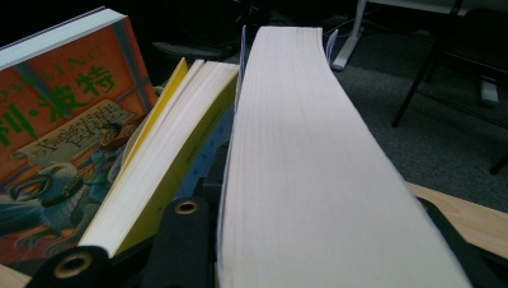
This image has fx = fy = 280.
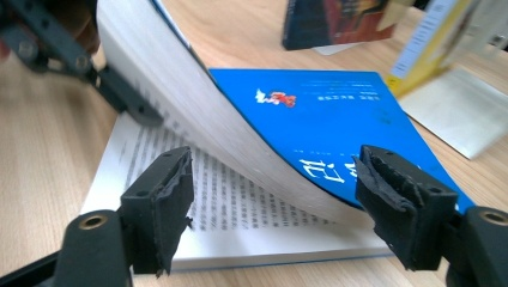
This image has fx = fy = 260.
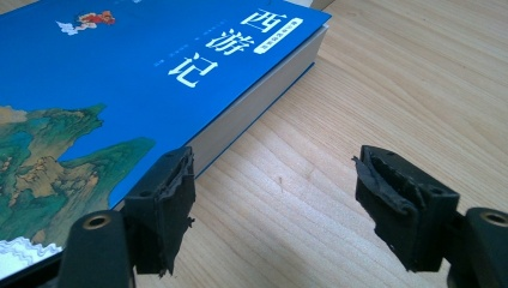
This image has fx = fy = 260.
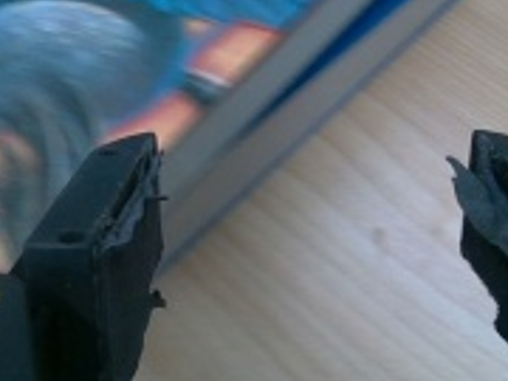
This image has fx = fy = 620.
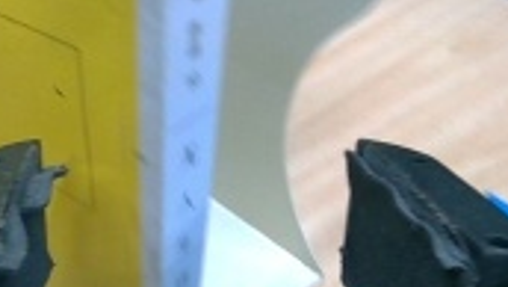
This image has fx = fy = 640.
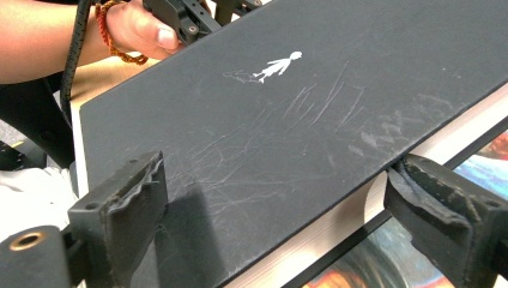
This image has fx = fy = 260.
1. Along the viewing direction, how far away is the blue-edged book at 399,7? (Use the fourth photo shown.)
It's roughly 18.3 centimeters from the lens.
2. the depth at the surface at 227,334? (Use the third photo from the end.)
17.1 centimeters, roughly.
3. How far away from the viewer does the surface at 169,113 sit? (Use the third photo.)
The camera is 13.3 centimeters from the surface at 169,113.
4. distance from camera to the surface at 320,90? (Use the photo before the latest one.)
I'd estimate 35.1 centimeters.
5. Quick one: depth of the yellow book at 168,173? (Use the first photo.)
13.7 centimeters from the camera.
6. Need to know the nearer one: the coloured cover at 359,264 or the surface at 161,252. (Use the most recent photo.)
Should be the surface at 161,252.
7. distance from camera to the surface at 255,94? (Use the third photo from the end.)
Maybe 13.5 centimeters.
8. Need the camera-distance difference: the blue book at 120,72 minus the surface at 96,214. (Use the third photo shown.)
The blue book at 120,72 sits 8.5 centimeters further back.
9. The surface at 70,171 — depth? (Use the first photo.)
Depth: 22.6 centimeters.
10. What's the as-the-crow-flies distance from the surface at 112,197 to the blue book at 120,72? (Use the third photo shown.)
Approximately 7.8 centimeters.
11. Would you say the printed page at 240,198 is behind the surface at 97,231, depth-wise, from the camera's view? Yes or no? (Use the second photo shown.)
Yes
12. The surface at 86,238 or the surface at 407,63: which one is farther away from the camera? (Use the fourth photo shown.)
The surface at 407,63, I'd say.
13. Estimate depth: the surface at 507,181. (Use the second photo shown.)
The surface at 507,181 sits about 22.3 centimeters away.
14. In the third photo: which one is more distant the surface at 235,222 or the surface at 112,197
The farther one is the surface at 235,222.
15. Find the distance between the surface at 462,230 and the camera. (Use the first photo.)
Roughly 33.0 centimeters from the viewpoint.
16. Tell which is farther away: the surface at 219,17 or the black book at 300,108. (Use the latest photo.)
The surface at 219,17, by depth.
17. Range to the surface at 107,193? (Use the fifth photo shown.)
11.2 centimeters, roughly.
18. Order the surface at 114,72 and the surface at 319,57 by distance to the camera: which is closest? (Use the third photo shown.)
The surface at 114,72, it seems.
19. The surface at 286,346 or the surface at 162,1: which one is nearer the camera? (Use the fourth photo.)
The surface at 162,1 is the nearer one.
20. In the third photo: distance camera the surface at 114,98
Estimated at 13.9 centimeters.
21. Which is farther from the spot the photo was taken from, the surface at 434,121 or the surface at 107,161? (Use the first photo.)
It would be the surface at 434,121.
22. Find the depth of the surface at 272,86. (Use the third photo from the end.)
It's roughly 14.1 centimeters from the lens.
